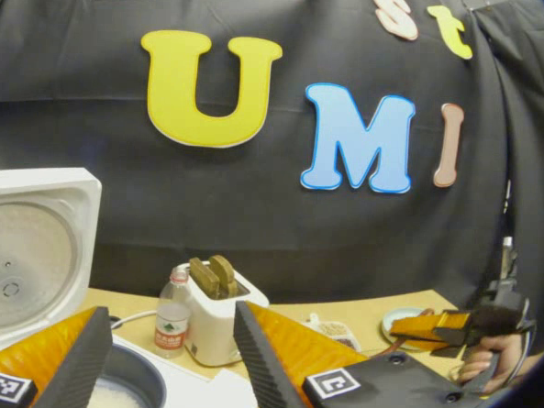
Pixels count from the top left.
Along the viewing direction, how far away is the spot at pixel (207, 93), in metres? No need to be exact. approx. 0.67 metres
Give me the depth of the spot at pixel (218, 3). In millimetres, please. approx. 610 millimetres
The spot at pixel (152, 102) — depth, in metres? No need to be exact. approx. 0.62 metres
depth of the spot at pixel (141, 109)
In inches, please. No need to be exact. approx. 24 inches
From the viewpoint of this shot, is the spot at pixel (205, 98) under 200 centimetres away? yes
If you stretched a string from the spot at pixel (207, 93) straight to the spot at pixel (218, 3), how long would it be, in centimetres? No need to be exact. approx. 31 centimetres
